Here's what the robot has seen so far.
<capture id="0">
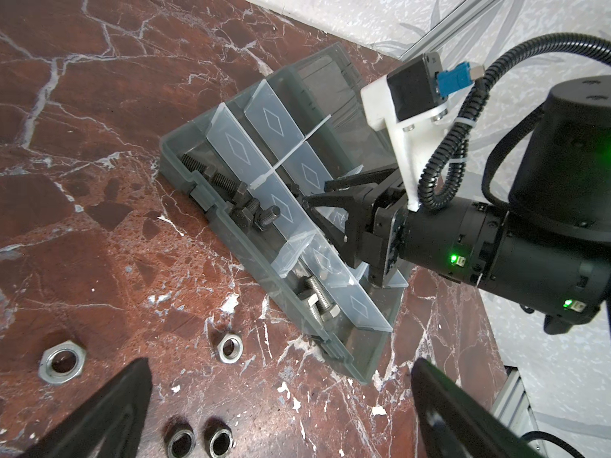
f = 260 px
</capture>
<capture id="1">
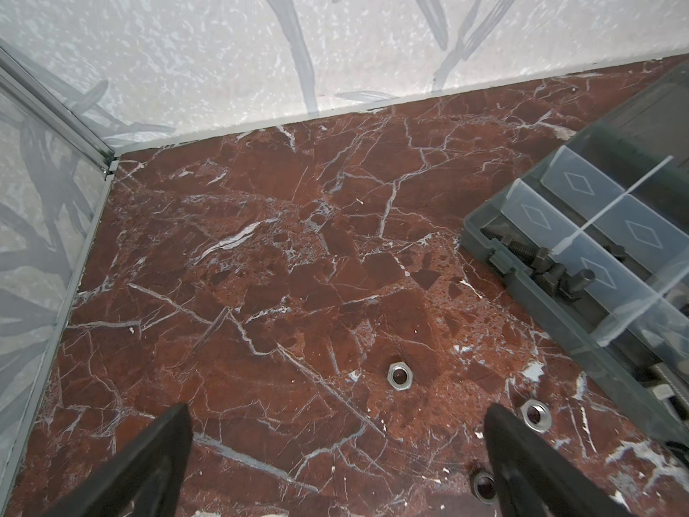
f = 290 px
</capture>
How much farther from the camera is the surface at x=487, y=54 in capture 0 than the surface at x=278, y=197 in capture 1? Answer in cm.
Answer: 17.1
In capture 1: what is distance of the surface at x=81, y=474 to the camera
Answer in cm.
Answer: 29.9
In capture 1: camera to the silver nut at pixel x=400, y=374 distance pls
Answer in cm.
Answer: 29.6
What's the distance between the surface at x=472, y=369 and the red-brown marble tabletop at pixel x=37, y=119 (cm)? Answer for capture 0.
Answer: 70.1
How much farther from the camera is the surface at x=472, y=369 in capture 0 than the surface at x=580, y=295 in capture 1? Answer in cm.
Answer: 22.1
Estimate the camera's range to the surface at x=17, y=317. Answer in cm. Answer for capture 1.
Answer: 38.8
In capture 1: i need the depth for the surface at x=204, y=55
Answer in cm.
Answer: 40.4
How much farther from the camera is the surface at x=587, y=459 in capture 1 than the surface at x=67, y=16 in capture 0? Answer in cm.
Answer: 3.7
